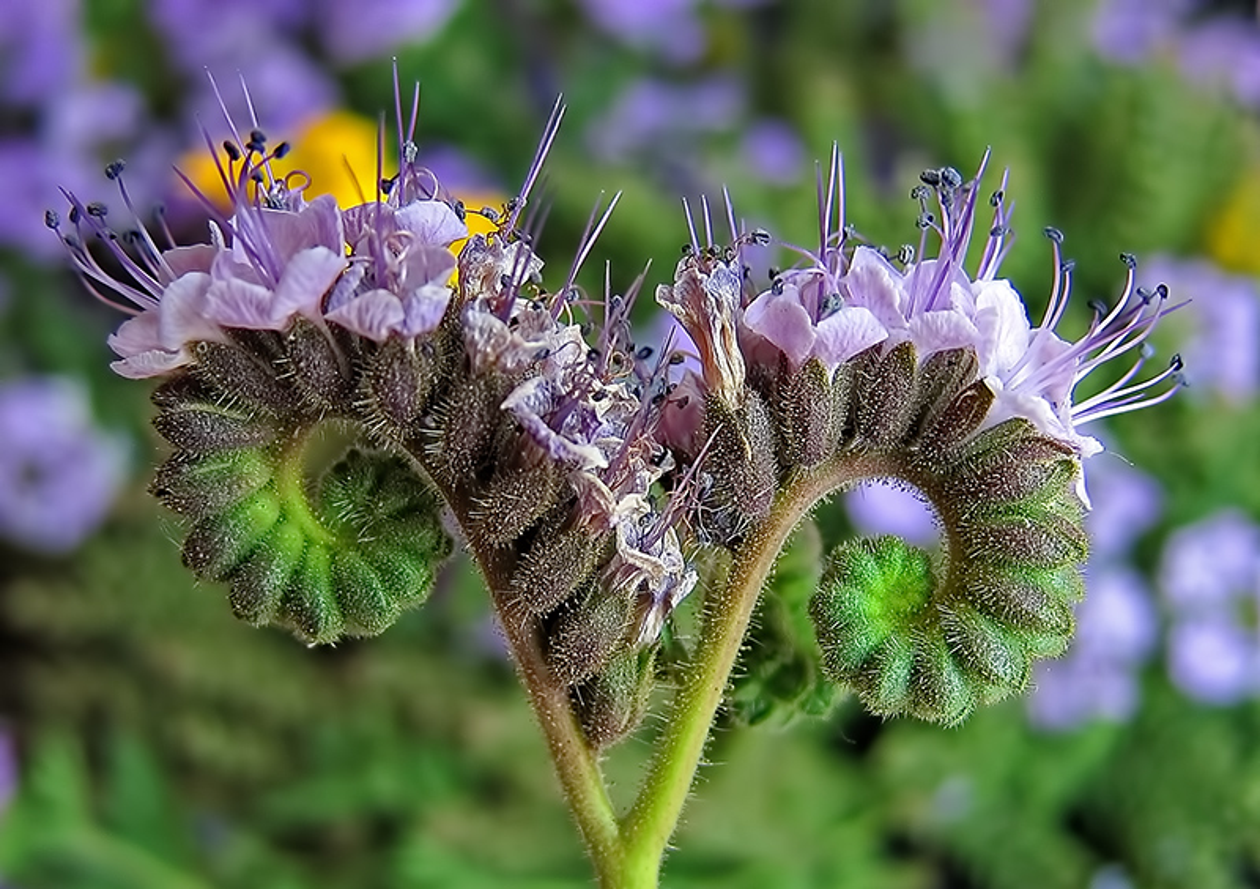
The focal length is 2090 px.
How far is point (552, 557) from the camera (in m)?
0.096
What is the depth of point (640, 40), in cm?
23.6
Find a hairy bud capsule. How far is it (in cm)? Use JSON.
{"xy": [616, 697], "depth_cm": 9.9}
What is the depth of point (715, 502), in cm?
9.8
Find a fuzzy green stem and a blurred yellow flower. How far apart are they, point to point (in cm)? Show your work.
Fuzzy green stem: pixel (567, 751), depth ≈ 9.9 cm
Blurred yellow flower: pixel (337, 167), depth ≈ 17.3 cm
Offset in the image plane ≈ 4.3 cm
Depth offset = 17.3 − 9.9 = 7.4 cm
Total distance = √(offset in the image plane² + depth offset²) = √(4.3² + 7.4²) = 8.6 cm
